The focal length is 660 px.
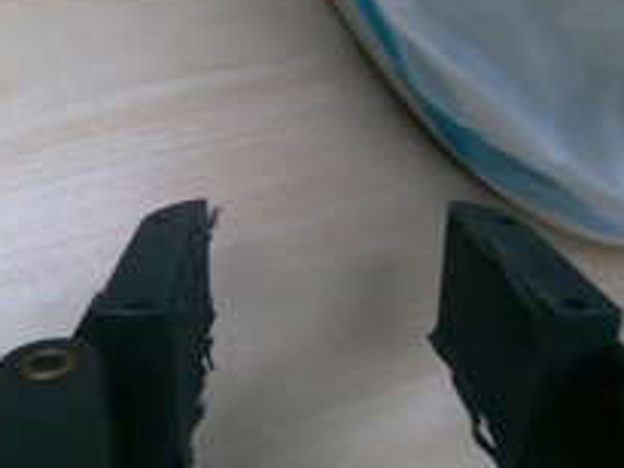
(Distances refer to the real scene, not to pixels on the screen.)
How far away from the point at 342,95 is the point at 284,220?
0.04 m

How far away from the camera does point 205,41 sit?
0.18 metres

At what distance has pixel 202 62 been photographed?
173mm

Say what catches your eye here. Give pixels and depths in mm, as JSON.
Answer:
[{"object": "liner", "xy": [616, 28], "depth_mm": 104}]

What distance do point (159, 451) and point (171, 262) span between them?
0.02 m

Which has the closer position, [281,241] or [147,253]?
[147,253]

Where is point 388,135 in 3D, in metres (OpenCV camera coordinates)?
(0.020, -0.026, 0.173)

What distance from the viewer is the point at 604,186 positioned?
0.380 ft

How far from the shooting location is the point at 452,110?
0.13 meters

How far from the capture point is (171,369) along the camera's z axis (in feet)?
0.25

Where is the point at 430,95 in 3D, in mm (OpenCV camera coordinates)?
(23, -27, 131)

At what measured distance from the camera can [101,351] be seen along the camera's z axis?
77 millimetres

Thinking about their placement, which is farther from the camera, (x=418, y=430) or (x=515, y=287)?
(x=418, y=430)

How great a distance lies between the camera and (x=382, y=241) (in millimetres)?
158

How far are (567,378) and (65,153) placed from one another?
0.393 feet

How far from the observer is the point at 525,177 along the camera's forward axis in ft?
0.46

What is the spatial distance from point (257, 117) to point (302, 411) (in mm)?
75
